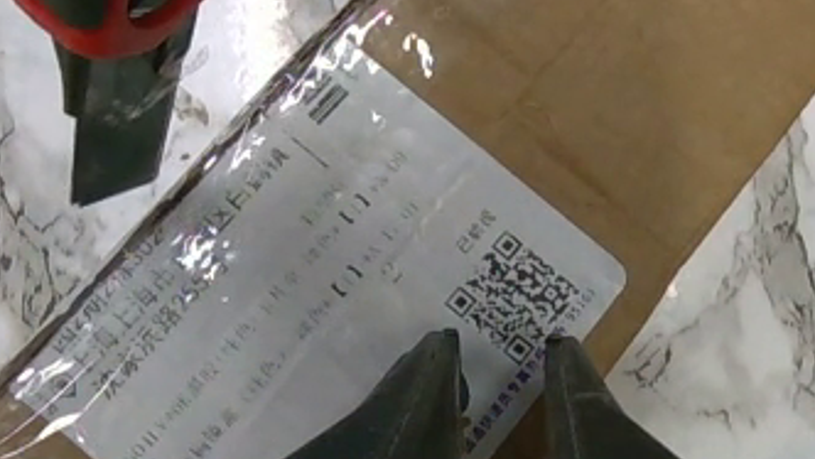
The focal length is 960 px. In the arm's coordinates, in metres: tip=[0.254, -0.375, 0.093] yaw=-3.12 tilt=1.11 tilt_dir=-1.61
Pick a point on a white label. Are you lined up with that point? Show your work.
White label: at (339, 303)
Spot straight below the gripper: (499, 361)
Error right in the picture ~ -0.025 m
Error up in the picture ~ 0.010 m
Picture right, in the arm's axes = (cos(yaw), sin(yaw)) = (cos(-3.12), sin(-3.12)) = (-1.000, -0.022)
Picture up, in the arm's axes = (-sin(yaw), cos(yaw)) = (0.022, -1.000)
Move = error right * picture right + error up * picture up = -0.025 * (-1.000, -0.022) + 0.010 * (0.022, -1.000) = (0.025, -0.009) m
New position = tip + move = (0.254, -0.375) + (0.025, -0.009) = (0.279, -0.384) m
Distance to move = sqrt(0.025**2 + (-0.009)**2) = 0.027 m
Lined up (within 0.02 m)? 0.027 >= 0.02, so no
